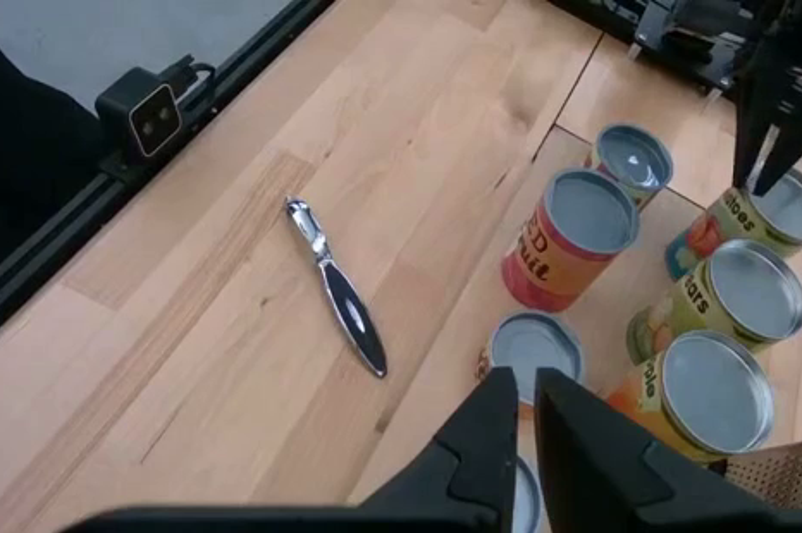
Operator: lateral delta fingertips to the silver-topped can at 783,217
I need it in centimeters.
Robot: About 19.7 centimeters to the right.
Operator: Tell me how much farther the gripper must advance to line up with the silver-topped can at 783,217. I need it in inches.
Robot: The silver-topped can at 783,217 is 10.6 inches ahead.
